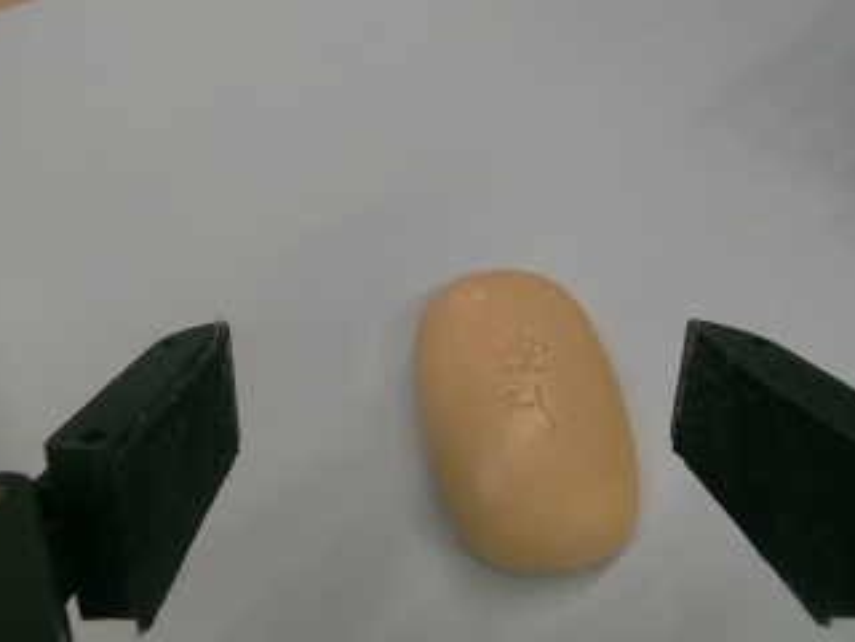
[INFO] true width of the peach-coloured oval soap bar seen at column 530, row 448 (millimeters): 55
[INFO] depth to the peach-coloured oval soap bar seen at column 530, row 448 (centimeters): 14.7
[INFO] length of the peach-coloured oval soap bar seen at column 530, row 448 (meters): 0.084
